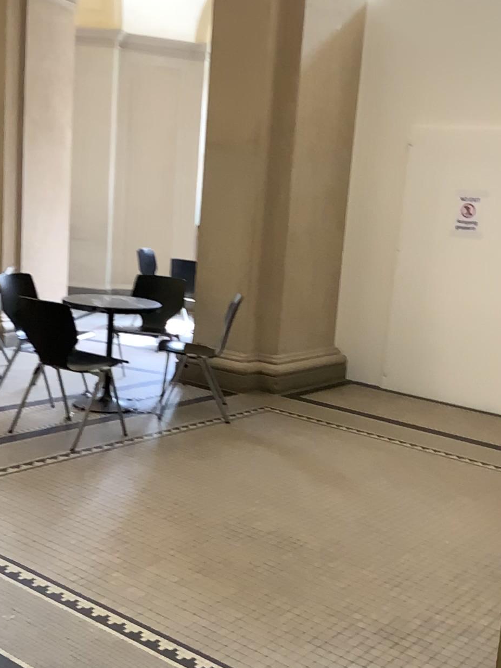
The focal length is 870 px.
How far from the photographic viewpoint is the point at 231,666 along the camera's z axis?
2.70m

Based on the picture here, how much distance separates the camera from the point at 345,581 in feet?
11.1

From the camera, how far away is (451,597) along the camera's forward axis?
3.31m

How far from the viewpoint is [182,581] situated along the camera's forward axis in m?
3.29

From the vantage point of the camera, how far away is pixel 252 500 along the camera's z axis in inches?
167

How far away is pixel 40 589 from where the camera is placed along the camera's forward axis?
10.3 feet
